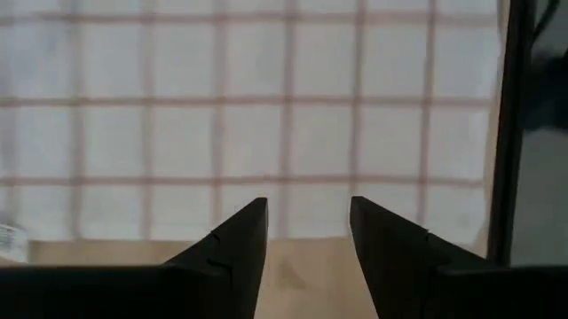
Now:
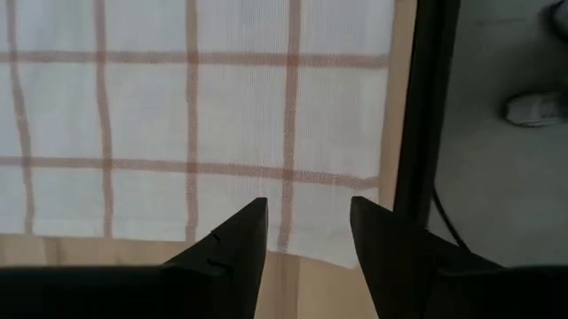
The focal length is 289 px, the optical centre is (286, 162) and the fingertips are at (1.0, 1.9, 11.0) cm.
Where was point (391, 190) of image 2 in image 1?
[490, 192]
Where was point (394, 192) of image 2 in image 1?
[492, 194]
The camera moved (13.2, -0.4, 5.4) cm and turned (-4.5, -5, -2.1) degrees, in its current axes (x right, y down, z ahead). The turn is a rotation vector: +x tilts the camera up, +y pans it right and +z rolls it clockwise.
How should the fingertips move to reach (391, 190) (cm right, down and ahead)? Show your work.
In image 1: (490, 192)
Lens distortion: small
Corrected for the turn = (490, 192) rotated by (4.5, 5, 2.1) degrees = (528, 179)
Shift in x = 528 - 391 = 137 px
Pixels from centre = 528 - 286 = 242 px
Depth = (focal length × move right - pixels from centre × move ahead) / shift = (289 × 13.2 - 242 × 5.4) / 137 = (3814.8 - 1306.8) / 137 = 2508 / 137 = 18.3 cm
Right of the camera = (x - centre x) × depth / focal length = (391 - 286) × 18.3 / 289 = 6.6 cm
Down from the camera = (y - centre y) × depth / focal length = (190 - 162) × 18.3 / 289 = 1.8 cm
Offset = (right, down, depth) - fingertips = (6.6, 1.8, 18.3) - (1.0, 1.9, 11.0) = (5.6, -0.1, 7.3) cm
Between the fingers? no
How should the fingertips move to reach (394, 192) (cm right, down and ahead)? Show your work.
In image 1: (492, 194)
Lens distortion: small
Corrected for the turn = (492, 194) rotated by (4.5, 5, 2.1) degrees = (530, 181)
Shift in x = 530 - 394 = 136 px
Pixels from centre = 530 - 286 = 244 px
Depth = (focal length × move right - pixels from centre × move ahead) / shift = (289 × 13.2 - 244 × 5.4) / 136 = (3814.8 - 1317.6) / 136 = 2497.2 / 136 = 18.4 cm
Right of the camera = (x - centre x) × depth / focal length = (394 - 286) × 18.4 / 289 = 6.9 cm
Down from the camera = (y - centre y) × depth / focal length = (192 - 162) × 18.4 / 289 = 1.9 cm
Offset = (right, down, depth) - fingertips = (6.9, 1.9, 18.4) - (1.0, 1.9, 11.0) = (5.9, 0.0, 7.4) cm
Between the fingers? no
